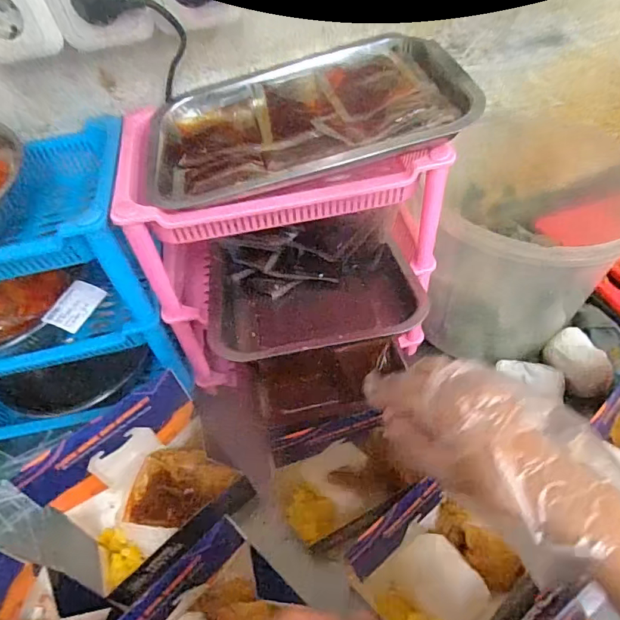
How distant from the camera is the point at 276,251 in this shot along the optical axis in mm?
556

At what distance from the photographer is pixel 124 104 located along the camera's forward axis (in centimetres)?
52.4

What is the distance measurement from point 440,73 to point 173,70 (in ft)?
0.908

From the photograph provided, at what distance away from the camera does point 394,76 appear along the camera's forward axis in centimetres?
48.1

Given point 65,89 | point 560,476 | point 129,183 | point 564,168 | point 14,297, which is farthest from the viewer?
point 564,168

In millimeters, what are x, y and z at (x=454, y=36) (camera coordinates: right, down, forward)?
(162, -307, 530)

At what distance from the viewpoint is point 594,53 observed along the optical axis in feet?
1.893

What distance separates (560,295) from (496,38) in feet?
0.990

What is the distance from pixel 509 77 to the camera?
0.575 m

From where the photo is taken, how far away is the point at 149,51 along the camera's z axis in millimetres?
494

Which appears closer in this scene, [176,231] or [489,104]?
[176,231]

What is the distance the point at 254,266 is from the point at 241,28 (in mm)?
249

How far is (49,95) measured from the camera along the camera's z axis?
1.648 feet

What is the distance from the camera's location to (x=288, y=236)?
22.43 inches

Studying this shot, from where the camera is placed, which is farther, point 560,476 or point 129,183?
point 129,183

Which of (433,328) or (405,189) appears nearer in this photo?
(405,189)

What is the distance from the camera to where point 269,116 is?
0.500 meters

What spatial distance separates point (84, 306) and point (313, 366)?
0.260 meters

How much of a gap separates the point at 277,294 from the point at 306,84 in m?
0.227

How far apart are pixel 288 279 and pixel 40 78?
12.99 inches

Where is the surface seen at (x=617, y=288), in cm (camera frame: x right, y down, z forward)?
(40.0, -2.8, 61.5)

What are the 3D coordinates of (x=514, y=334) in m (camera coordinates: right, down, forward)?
(0.254, 0.031, 0.586)

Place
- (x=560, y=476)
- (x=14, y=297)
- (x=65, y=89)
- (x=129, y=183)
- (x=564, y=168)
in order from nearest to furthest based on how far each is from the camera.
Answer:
(x=560, y=476) < (x=129, y=183) < (x=65, y=89) < (x=14, y=297) < (x=564, y=168)
